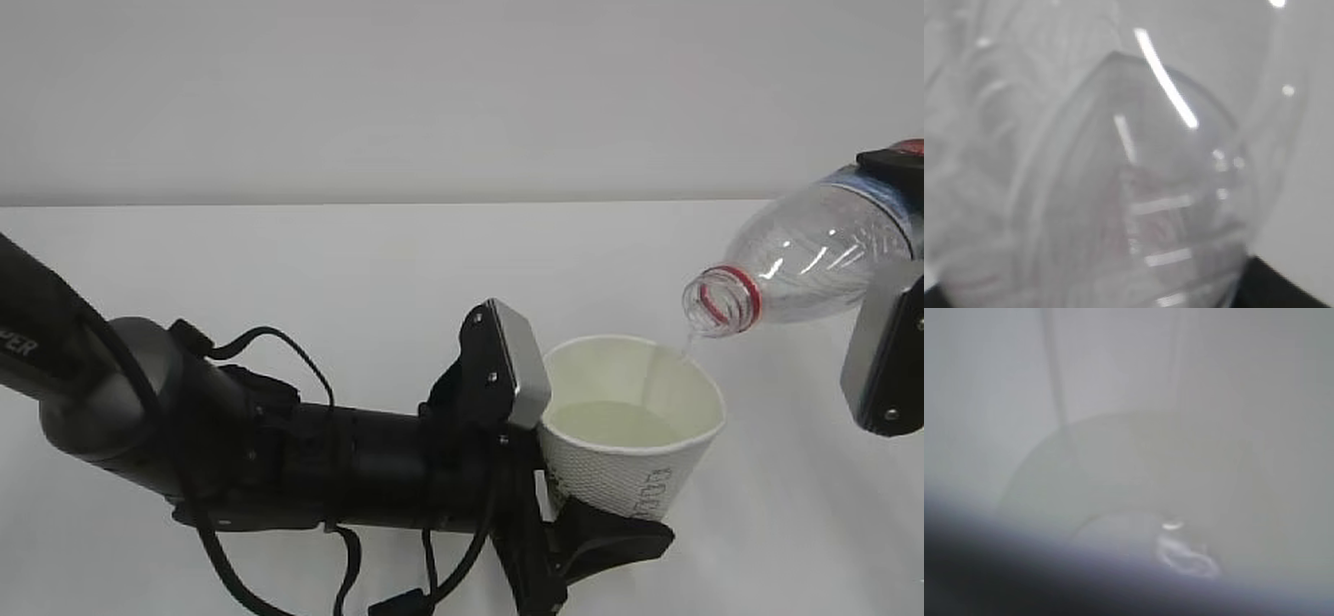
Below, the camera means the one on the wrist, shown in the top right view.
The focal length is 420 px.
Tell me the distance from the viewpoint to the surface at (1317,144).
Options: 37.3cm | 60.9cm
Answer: 37.3cm
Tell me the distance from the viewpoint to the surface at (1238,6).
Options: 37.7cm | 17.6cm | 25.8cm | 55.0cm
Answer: 37.7cm
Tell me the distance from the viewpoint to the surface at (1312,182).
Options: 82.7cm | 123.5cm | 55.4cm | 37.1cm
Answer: 37.1cm
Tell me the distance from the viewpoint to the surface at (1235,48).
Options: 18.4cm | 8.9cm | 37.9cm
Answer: 37.9cm
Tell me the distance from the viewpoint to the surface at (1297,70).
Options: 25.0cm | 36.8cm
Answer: 36.8cm
